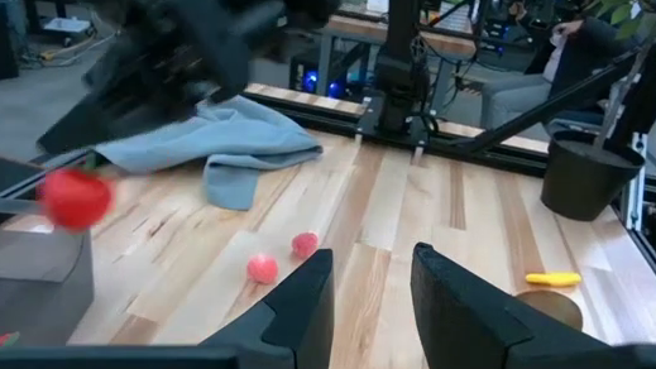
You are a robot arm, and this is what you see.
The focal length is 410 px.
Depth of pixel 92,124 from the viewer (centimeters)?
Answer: It's roughly 25.2 centimeters from the lens.
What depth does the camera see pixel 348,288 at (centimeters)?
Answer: 41.3 centimeters.
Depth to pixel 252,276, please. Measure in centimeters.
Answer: I'd say 39.9 centimeters.
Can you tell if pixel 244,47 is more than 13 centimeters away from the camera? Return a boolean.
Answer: True
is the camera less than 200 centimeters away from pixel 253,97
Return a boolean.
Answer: True
